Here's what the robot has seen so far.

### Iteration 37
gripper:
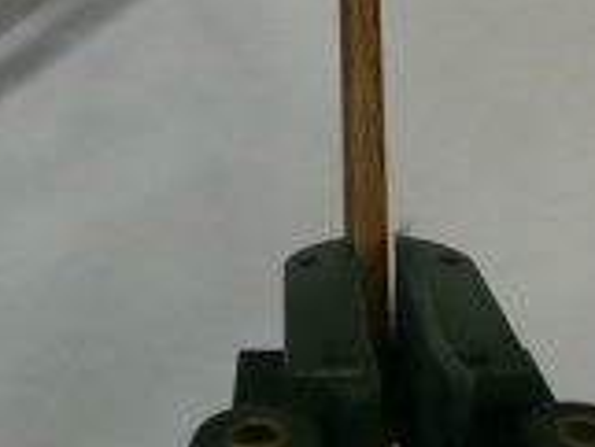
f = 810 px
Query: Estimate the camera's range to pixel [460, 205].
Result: From where the picture was taken, pixel [460, 205] is about 18.0 cm away.
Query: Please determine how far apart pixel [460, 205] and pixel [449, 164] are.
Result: Pixel [449, 164] lies at a distance from pixel [460, 205] of about 1.0 cm.
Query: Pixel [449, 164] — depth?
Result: Looking through the camera, pixel [449, 164] is about 18.3 cm away.

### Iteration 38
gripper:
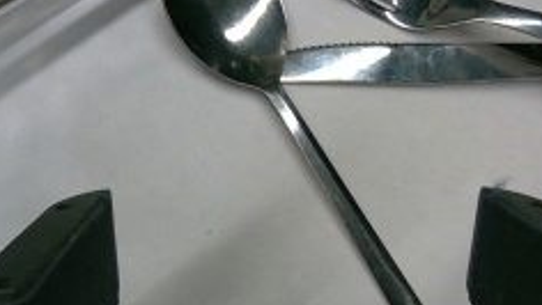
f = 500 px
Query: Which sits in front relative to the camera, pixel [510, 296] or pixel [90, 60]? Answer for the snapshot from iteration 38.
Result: When pixel [510, 296] and pixel [90, 60] are compared by distance to the camera, the closer is pixel [510, 296].

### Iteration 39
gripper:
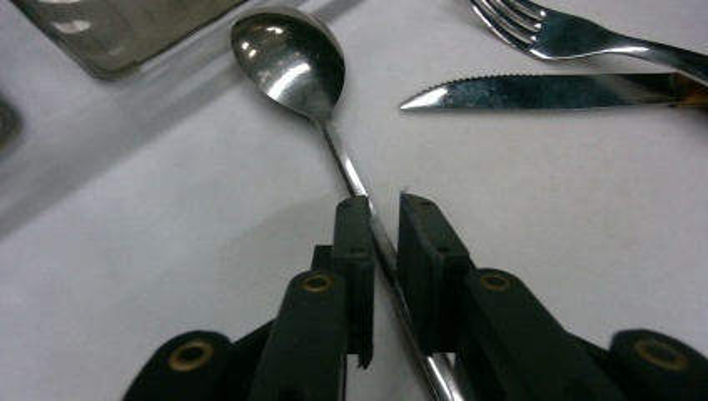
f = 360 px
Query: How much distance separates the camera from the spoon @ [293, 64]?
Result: The depth of the spoon @ [293, 64] is 12.4 cm.
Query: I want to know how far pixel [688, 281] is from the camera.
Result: The estimated depth of pixel [688, 281] from the camera is 12.4 cm.
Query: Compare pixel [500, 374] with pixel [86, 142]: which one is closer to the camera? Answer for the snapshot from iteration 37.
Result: Comparing how far pixel [500, 374] and pixel [86, 142] are from the camera, the nearer is pixel [500, 374].
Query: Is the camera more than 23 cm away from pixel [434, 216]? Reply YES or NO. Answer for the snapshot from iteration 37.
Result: NO
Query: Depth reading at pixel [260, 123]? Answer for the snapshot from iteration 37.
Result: The z-distance from the camera to pixel [260, 123] is 18.4 cm.
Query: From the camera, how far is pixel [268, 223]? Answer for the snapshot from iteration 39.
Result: Pixel [268, 223] lies at roughly 11.8 cm from the camera.
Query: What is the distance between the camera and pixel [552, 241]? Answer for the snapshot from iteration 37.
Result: The scene depth at pixel [552, 241] is 17.9 cm.
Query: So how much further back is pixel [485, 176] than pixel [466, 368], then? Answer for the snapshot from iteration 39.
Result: Along the viewing axis, pixel [485, 176] lies beyond pixel [466, 368] by 5.8 cm.
